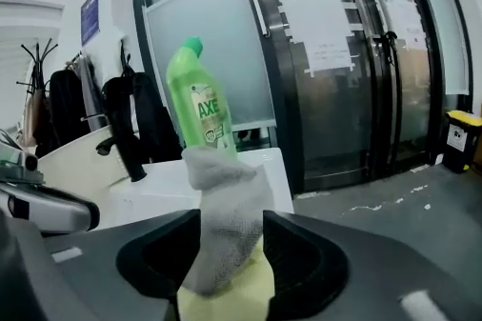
Query: Width across the bottle located at (198,98), please. Tell me briefly.
Result: A gripper closing on the bottle located at (198,98) needs an opening of about 0.072m.
